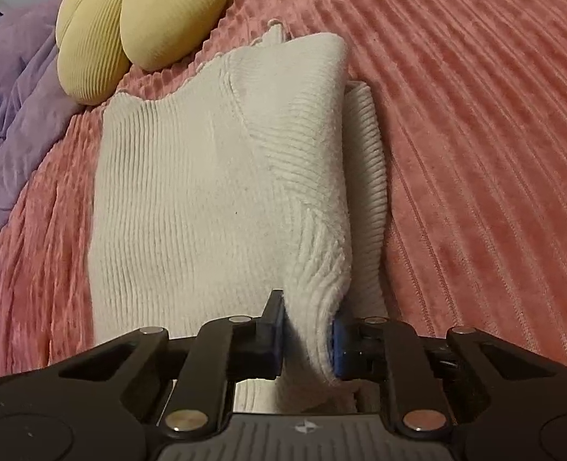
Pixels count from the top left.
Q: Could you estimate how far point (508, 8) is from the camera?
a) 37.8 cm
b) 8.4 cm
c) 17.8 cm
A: c) 17.8 cm
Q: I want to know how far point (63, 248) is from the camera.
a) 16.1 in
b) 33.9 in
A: a) 16.1 in
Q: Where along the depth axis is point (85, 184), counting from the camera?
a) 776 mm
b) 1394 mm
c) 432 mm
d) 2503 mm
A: c) 432 mm
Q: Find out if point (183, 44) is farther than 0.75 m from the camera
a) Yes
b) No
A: b) No
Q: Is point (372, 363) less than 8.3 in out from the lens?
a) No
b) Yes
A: b) Yes
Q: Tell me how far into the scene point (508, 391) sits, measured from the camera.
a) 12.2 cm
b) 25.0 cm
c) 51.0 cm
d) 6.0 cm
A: d) 6.0 cm
